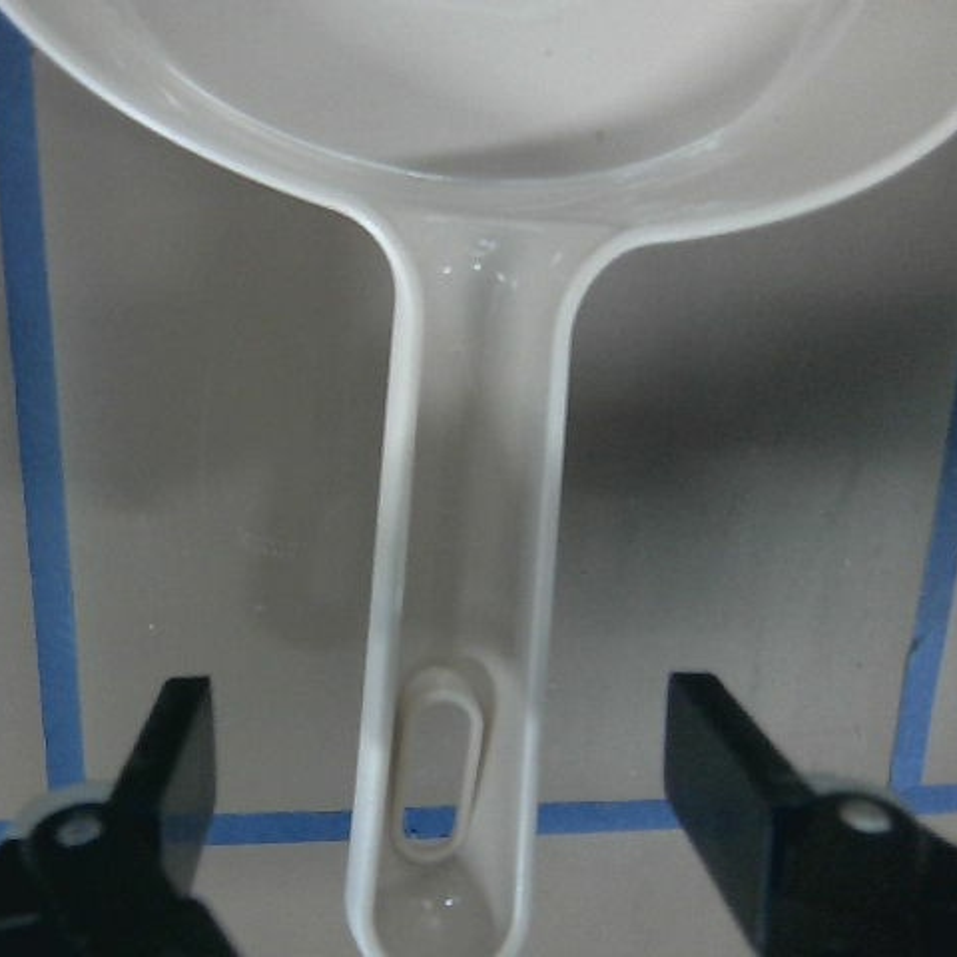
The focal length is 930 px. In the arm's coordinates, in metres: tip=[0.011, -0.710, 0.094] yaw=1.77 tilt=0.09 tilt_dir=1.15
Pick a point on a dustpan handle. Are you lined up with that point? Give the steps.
Dustpan handle: pixel (467, 601)
Where the gripper would land: (415, 605)
Offset right in the picture ≈ 0.011 m
Offset up in the picture ≈ 0.000 m
Picture right, in the arm's axes = (cos(yaw), sin(yaw)) = (cos(1.77), sin(1.77)) = (-0.198, 0.980)
Picture up, in the arm's axes = (-sin(yaw), cos(yaw)) = (-0.980, -0.198)
Move = offset right × picture right + offset up × picture up = 0.011 × (-0.198, 0.980) + 0.000 × (-0.980, -0.198) = (-0.002, 0.011) m
New position = tip + move = (0.011, -0.710) + (-0.002, 0.011) = (0.009, -0.699) m
Distance to move = √((-0.002)² + 0.011²) = 0.011 m
Lined up (within 0.02 m)? 0.011 < 0.02, so yes
